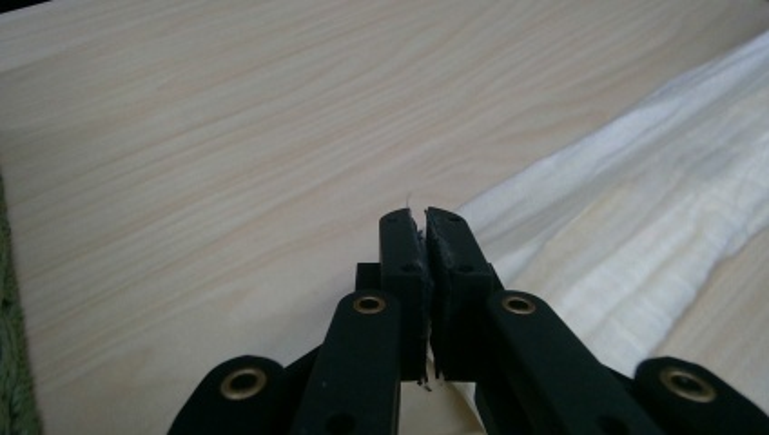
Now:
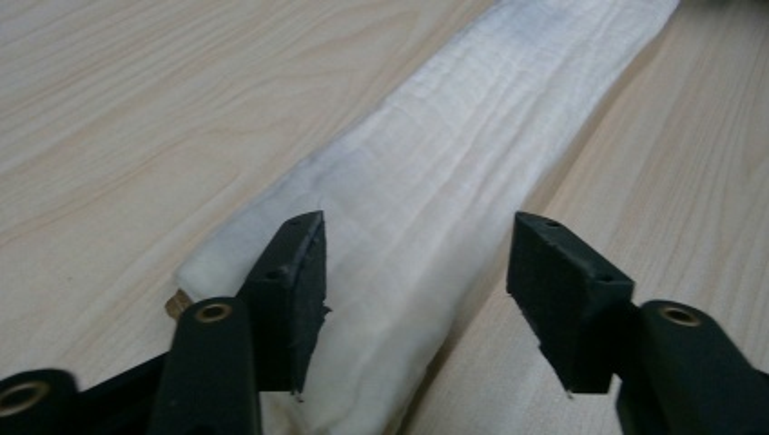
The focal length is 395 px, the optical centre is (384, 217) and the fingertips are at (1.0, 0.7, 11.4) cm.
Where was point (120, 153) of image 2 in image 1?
[355, 201]
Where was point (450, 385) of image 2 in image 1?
out of view
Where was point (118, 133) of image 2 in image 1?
[354, 186]
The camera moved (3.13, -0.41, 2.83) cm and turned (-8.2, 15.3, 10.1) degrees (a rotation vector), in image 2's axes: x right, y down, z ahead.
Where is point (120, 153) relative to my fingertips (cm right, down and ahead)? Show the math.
Match in image 1: (355, 201)
Lens distortion: small
Without the rotation = (355, 201) rotated by (8.2, -15.3, -10.1) degrees = (235, 157)
Shift in x = 235 − 120 = 115 px
Pixels from centre = 235 − 384 = -149 px
Depth = (focal length × move right − pixels from centre × move ahead) / shift = (395 × 3.13 − (-149) × 2.83) / 115 = (1236.35 − (-421.67)) / 115 = 1658.02 / 115 = 14.4 cm
Right of the camera = (x − centre x) × depth / focal length = (120 − 384) × 14.4 / 395 = -9.6 cm
Down from the camera = (y − centre y) × depth / focal length = (153 − 217) × 14.4 / 395 = -2.3 cm
From the fingertips = (right, down, depth) − fingertips = (-9.6, -2.3, 14.4) − (1.0, 0.7, 11.4) = (-10.6, -3.0, 3.0) cm
If I closed now, would that point be between the fingertips? no
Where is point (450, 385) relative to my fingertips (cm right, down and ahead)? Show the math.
Match in image 1: out of view, so can't triangulate
Depth ≈ 11.9 cm
Right of the camera = (x − centre x) × depth / focal length = (450 − 384) × 11.9 / 395 = 2.0 cm
Down from the camera = (y − centre y) × depth / focal length = (385 − 217) × 11.9 / 395 = 5.1 cm
From the fingertips = (right, down, depth) − fingertips = (2.0, 5.1, 11.9) − (1.0, 0.7, 11.4) = (1.0, 4.4, 0.5) cm
If I closed now, would that point be between the fingertips? no
